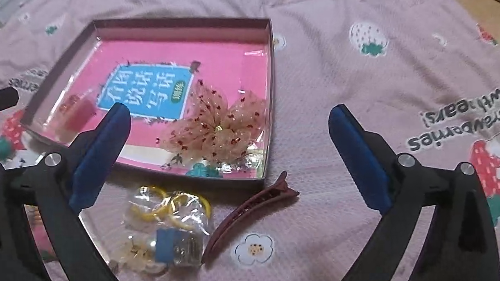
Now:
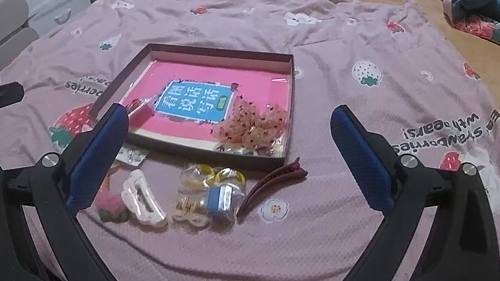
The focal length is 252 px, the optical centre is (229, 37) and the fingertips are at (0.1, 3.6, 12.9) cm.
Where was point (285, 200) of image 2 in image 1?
[269, 235]
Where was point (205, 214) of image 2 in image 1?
[158, 261]
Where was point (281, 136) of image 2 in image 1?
[259, 137]
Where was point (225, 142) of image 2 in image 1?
[182, 151]
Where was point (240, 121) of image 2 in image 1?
[200, 121]
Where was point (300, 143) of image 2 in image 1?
[287, 144]
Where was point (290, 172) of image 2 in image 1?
[275, 196]
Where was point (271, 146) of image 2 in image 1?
[245, 156]
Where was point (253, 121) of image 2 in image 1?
[218, 119]
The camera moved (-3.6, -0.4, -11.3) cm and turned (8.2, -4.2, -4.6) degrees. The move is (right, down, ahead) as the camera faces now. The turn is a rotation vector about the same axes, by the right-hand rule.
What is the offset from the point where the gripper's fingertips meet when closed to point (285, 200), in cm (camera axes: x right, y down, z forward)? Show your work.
Same point in image 1: (269, 235)
Lens distortion: too large to triangulate
Depth ~ 24.6 cm
Right of the camera ~ 6.6 cm
Down from the camera ~ 19.1 cm
Offset = (right, down, depth) - fingertips = (6.6, 19.1, 24.6) - (0.1, 3.6, 12.9) = (6.5, 15.5, 11.7) cm
Between the fingers? no
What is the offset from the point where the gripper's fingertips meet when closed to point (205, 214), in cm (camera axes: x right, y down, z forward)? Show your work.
Same point in image 1: (158, 261)
Lens distortion: too large to triangulate
Depth ~ 23.1 cm
Right of the camera ~ -2.7 cm
Down from the camera ~ 19.7 cm
Offset = (right, down, depth) - fingertips = (-2.7, 19.7, 23.1) - (0.1, 3.6, 12.9) = (-2.8, 16.1, 10.2) cm
Between the fingers? no
